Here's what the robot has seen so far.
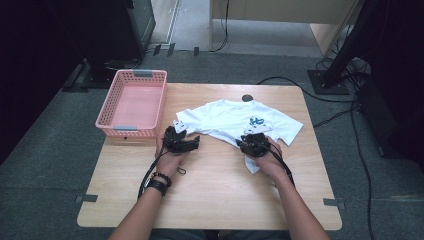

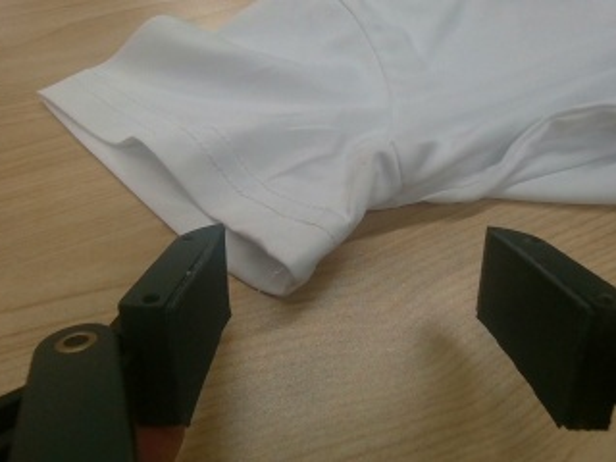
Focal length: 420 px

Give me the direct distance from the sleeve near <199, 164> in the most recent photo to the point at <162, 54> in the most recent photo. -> 2.6 inches
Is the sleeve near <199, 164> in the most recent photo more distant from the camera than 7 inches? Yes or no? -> no
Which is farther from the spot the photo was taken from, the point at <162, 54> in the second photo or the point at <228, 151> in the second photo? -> the point at <162, 54> in the second photo
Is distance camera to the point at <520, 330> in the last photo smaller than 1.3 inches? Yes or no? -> no
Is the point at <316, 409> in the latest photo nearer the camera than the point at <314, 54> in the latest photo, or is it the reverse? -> the point at <316, 409> in the latest photo
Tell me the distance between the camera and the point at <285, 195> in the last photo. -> 4.6 inches
